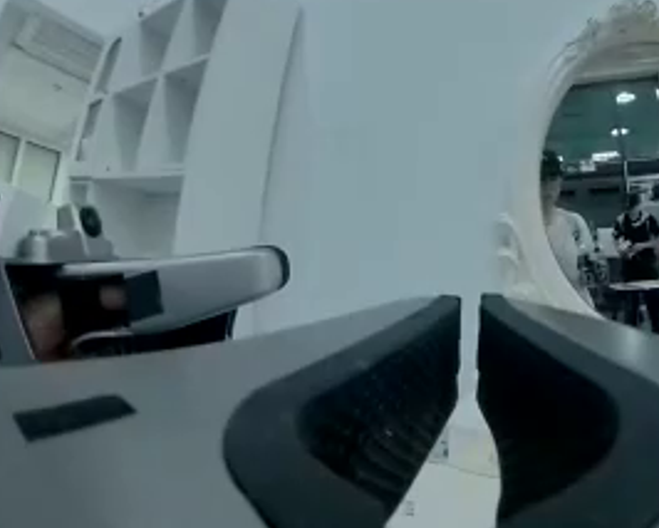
Quick one: the spot at <303, 40> nearer the lens than the spot at <576, 157>? True or false?

false

Say the depth of the spot at <231, 189>.

Roughly 1016 mm.

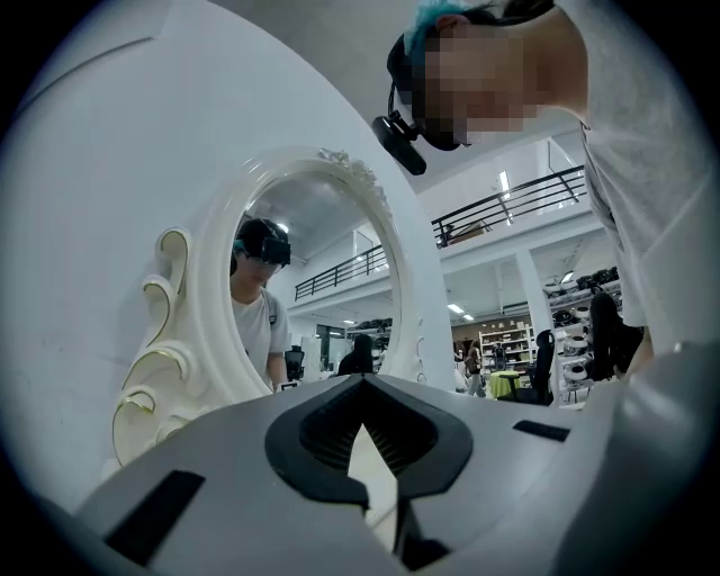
Quick one: the spot at <218, 200> nearer the lens than the spot at <230, 368>? True or false?

false

Say the depth of the spot at <212, 282>.

Roughly 163 mm.

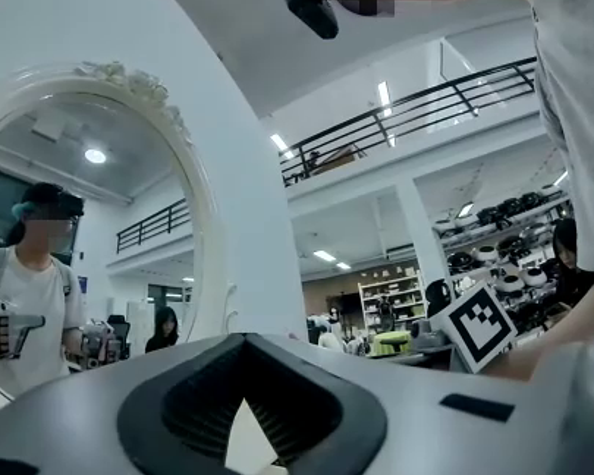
Quick one: the spot at <232, 60> nearer the lens than the spot at <286, 18>? True or false?

false

Say the depth of the spot at <214, 164>.

Roughly 572 mm.

